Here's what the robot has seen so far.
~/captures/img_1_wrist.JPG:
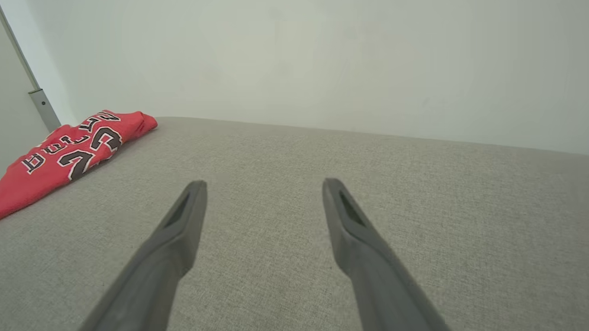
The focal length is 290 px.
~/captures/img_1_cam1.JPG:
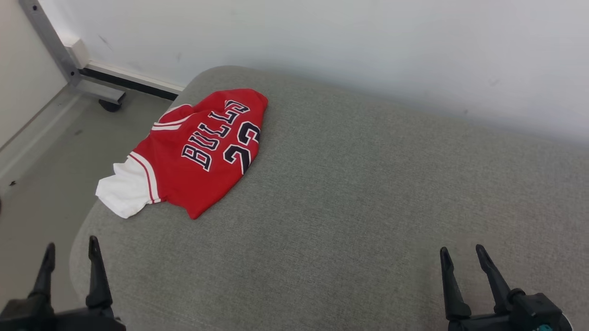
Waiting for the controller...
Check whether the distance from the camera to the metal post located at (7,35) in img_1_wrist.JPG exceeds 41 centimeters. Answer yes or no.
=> Yes.
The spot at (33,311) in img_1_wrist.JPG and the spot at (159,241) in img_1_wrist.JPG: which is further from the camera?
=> The spot at (33,311) in img_1_wrist.JPG.
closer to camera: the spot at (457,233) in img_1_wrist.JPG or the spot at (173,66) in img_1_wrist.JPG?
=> The spot at (457,233) in img_1_wrist.JPG.
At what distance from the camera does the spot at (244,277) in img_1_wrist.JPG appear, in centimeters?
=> 20.1 centimeters.
